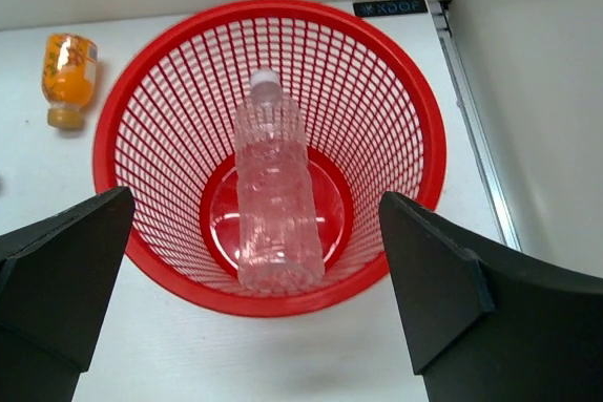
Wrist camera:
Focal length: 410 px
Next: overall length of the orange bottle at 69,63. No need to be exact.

12 cm

